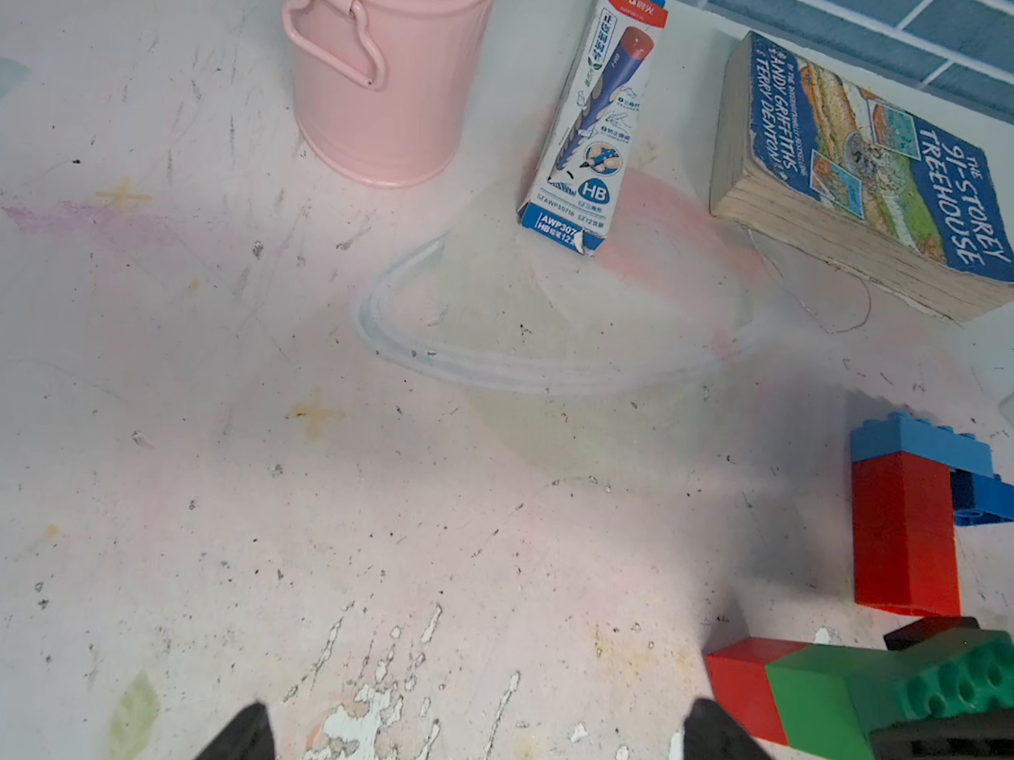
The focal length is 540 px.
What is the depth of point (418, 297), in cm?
29.0
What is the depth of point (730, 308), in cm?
33.7
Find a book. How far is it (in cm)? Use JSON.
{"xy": [868, 170], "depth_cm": 35.5}
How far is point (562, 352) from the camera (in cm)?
30.1
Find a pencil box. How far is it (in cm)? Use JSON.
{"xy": [593, 128], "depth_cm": 33.0}
